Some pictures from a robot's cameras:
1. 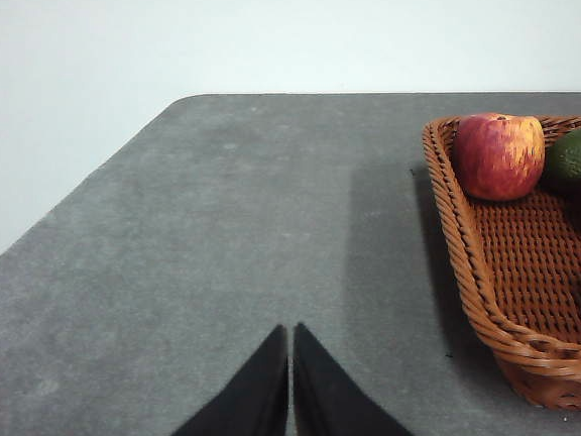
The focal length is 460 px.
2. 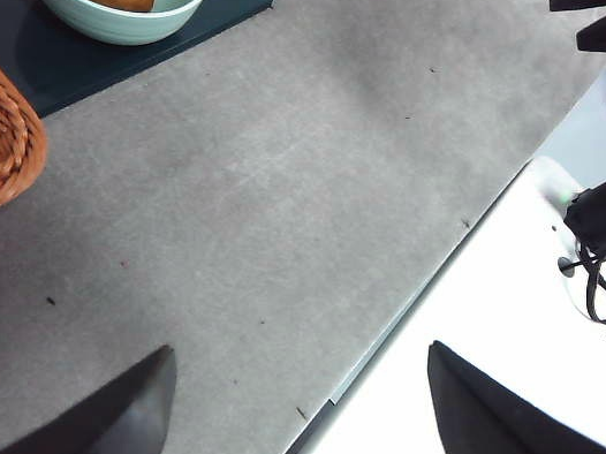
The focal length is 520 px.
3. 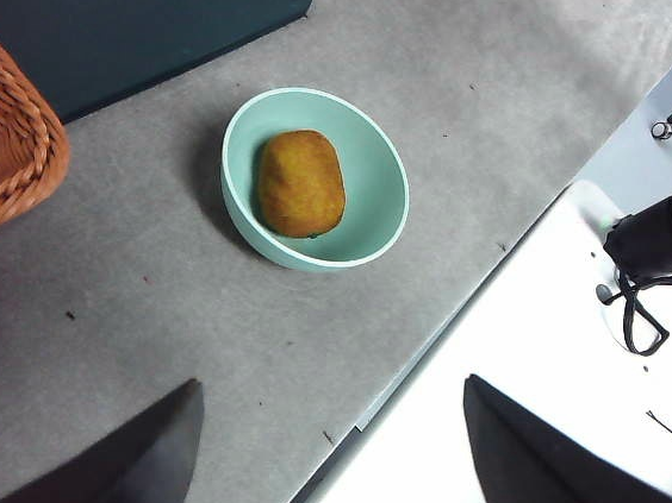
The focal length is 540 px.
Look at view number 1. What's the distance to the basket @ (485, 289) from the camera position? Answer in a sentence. The camera sees the basket @ (485, 289) at a depth of 21.9 cm.
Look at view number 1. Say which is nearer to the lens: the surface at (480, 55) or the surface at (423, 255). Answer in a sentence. Between the surface at (480, 55) and the surface at (423, 255), the one that comes first in depth is the surface at (423, 255).
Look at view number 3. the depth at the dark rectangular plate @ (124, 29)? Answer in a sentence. The depth at the dark rectangular plate @ (124, 29) is 36.0 cm.
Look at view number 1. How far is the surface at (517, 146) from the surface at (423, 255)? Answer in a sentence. Between the surface at (517, 146) and the surface at (423, 255), the distance is 10.9 cm.
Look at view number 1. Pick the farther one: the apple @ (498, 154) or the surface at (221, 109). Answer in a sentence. Between the apple @ (498, 154) and the surface at (221, 109), the object deeper in the scene is the surface at (221, 109).
